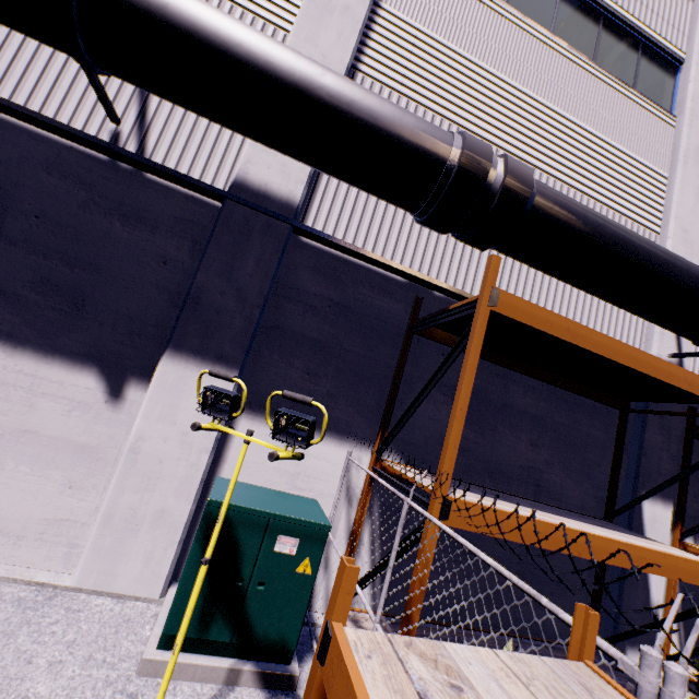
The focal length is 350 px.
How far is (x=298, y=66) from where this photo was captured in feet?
12.3

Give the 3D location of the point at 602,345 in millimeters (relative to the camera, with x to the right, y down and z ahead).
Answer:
(2939, -44, 4062)

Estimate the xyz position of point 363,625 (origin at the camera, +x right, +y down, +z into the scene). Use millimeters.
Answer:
(176, 3557, 4508)

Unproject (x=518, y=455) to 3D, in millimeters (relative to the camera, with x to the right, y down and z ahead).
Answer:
(2829, 1785, 5859)

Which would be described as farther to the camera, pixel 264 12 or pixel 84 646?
pixel 264 12

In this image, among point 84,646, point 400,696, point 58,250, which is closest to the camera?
point 400,696

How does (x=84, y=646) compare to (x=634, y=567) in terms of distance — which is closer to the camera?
(x=634, y=567)

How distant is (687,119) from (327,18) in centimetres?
799

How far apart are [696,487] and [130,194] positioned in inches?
436

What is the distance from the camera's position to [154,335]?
455cm

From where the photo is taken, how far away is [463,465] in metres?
5.57

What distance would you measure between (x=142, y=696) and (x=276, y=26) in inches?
328

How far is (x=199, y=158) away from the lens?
16.1 feet

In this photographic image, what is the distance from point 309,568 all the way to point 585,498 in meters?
5.23

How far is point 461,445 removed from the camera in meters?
5.59

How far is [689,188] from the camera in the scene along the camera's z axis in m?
7.39

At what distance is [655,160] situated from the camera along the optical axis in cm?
750

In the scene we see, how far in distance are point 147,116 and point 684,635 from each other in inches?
489

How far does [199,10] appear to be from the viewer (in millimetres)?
3510

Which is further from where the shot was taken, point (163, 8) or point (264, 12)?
point (264, 12)

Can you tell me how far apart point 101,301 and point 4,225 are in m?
1.37

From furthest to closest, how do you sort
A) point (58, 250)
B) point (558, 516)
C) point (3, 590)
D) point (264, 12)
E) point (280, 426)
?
point (264, 12), point (558, 516), point (58, 250), point (3, 590), point (280, 426)

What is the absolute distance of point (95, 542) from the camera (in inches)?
157
